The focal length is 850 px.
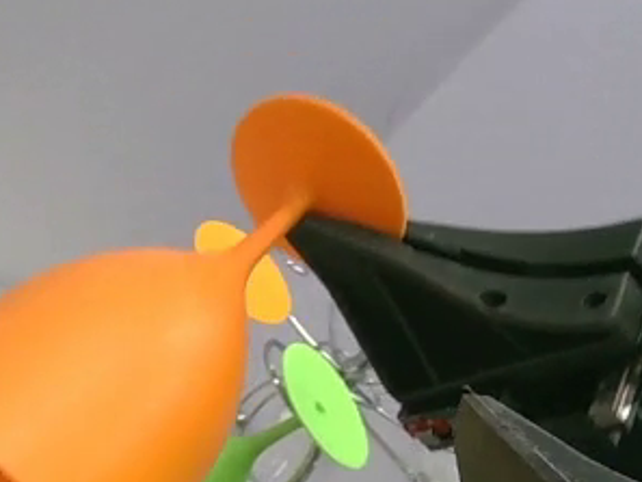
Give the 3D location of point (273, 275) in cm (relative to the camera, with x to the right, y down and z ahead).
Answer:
(-3.1, 2.2, 53.4)

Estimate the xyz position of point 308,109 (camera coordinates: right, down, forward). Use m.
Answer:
(-0.005, -0.045, 0.296)

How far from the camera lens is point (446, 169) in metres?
0.992

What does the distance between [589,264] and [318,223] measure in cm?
9.3

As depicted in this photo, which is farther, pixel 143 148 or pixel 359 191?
pixel 143 148

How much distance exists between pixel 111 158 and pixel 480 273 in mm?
628

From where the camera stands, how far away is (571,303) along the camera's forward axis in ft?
0.882

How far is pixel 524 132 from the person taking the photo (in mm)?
947

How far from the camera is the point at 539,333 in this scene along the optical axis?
27.1cm

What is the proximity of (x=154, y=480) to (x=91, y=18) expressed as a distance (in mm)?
591

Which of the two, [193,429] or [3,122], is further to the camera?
[3,122]

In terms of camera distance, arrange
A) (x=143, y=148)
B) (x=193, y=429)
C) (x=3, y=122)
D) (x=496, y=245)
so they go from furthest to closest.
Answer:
(x=143, y=148) → (x=3, y=122) → (x=496, y=245) → (x=193, y=429)

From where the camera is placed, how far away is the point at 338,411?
1.523ft

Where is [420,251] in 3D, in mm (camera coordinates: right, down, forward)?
(35, 4, 304)

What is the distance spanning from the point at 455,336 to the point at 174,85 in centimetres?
59.0

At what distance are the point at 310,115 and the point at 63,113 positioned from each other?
545 mm

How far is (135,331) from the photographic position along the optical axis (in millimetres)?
225

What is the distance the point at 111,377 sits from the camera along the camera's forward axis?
0.213 metres

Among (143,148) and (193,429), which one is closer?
(193,429)

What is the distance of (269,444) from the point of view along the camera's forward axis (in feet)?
1.500

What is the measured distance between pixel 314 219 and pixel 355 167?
26 millimetres

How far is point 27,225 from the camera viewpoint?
0.862 meters

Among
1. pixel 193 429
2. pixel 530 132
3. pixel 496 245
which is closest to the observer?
pixel 193 429
